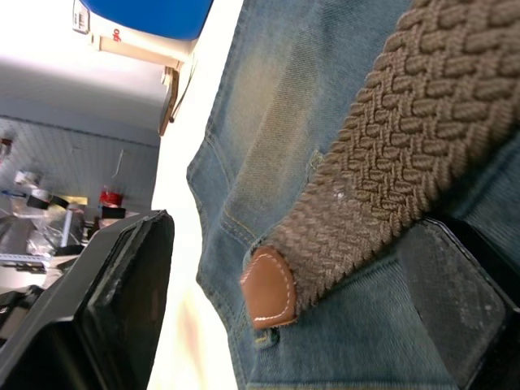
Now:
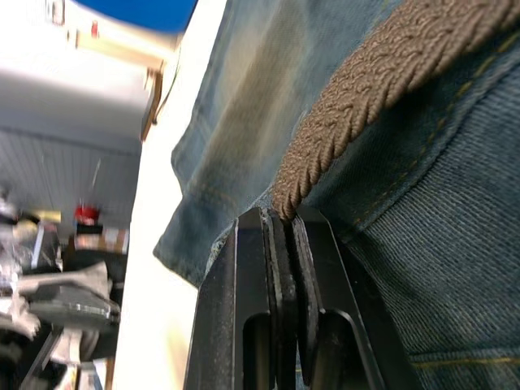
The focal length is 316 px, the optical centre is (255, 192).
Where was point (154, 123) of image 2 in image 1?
[171, 120]
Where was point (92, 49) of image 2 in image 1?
[113, 52]
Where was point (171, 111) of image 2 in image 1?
[185, 113]
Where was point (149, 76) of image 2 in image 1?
[166, 73]
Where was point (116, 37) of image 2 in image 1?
[136, 42]
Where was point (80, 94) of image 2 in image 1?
[103, 90]
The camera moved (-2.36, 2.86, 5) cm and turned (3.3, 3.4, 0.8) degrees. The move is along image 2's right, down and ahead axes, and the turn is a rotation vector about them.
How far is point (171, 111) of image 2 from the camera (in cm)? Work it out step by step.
Match in image 1: (185, 113)
Lens distortion: small
With the camera's turn undone = (185, 113) rotated by (-3.3, -3.4, -0.8) degrees = (165, 132)
Shift in y = 132 - 111 = 21 px
Pixels from centre = 132 - 192 = -60 px
Depth = (focal length * move down - pixels from centre * move ahead) / shift = (316 * 2.86 - (-60) * 5) / 21 = (903.76 - (-300)) / 21 = 1203.76 / 21 = 57.3 cm
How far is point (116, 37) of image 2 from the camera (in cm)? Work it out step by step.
Match in image 1: (136, 42)
Lens distortion: small
With the camera's turn undone = (136, 42) rotated by (-3.3, -3.4, -0.8) degrees = (115, 62)
Shift in y = 62 - 37 = 25 px
Pixels from centre = 62 - 192 = -130 px
Depth = (focal length * move down - pixels from centre * move ahead) / shift = (316 * 2.86 - (-130) * 5) / 25 = (903.76 - (-650)) / 25 = 1553.76 / 25 = 62.2 cm
